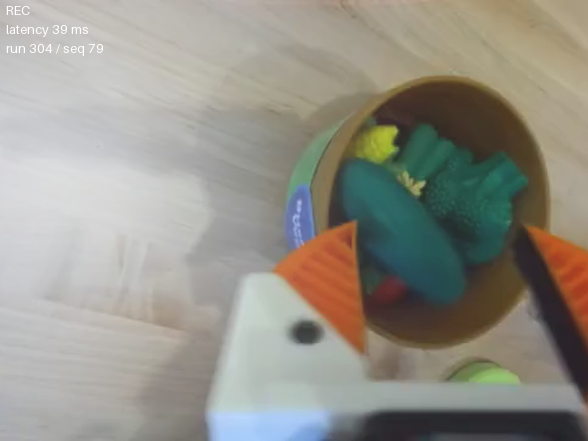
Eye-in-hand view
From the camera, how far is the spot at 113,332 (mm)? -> 263
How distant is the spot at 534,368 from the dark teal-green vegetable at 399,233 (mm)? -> 272
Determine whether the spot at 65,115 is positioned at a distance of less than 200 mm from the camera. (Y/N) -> N
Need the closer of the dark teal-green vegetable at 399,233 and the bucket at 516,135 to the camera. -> dark teal-green vegetable
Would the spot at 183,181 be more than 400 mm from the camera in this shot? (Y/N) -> N
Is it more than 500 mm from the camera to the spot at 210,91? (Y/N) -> N
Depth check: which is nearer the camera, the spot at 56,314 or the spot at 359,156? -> spot at 359,156
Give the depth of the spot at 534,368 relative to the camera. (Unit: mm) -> 380
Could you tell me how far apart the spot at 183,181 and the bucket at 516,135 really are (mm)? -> 191
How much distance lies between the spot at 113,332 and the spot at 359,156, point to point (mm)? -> 172
